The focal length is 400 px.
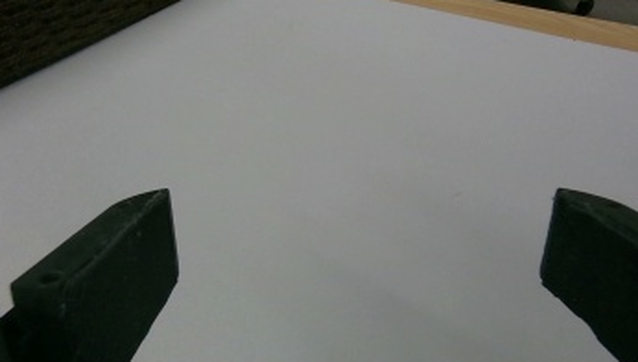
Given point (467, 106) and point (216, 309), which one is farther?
point (467, 106)

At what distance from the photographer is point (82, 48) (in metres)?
0.417

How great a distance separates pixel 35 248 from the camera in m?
0.240

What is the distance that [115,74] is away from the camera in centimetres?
37.6

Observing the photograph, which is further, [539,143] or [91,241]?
[539,143]

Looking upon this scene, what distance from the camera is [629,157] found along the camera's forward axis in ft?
0.801

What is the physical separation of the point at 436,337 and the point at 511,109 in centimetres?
18.3

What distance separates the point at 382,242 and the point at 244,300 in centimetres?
7.9

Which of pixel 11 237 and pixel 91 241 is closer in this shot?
pixel 91 241

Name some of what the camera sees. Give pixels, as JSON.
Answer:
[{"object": "wooden strip", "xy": [485, 13]}]

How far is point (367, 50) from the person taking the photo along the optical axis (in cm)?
36.4

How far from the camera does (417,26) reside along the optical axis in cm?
38.6

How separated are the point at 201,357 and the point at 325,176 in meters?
0.126

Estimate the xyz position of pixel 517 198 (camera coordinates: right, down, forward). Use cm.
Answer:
(11.5, 1.0, 23.1)

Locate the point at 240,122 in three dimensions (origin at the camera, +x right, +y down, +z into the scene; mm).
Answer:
(-60, -44, 306)

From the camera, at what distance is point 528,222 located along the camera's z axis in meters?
0.219

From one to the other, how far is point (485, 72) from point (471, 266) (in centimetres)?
18.5

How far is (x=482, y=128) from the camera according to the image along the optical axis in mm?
276
